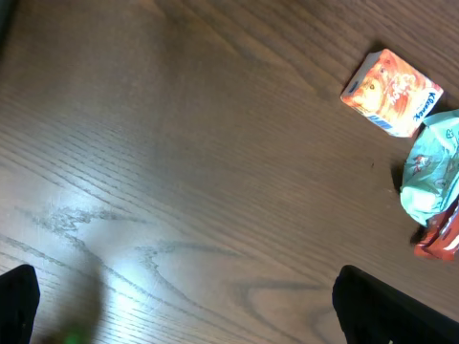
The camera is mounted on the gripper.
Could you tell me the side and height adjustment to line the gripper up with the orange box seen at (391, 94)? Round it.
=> To face the orange box head-on, the hand should translate 19 cm to the right and 1 cm up.
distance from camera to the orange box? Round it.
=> The camera is separated from the orange box by 28 cm.
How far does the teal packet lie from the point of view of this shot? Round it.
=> The distance from the camera to the teal packet comes out to 30 cm.
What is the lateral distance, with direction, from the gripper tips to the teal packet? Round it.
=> The left-right offset of the teal packet with respect to the end effector is 25 cm to the right.
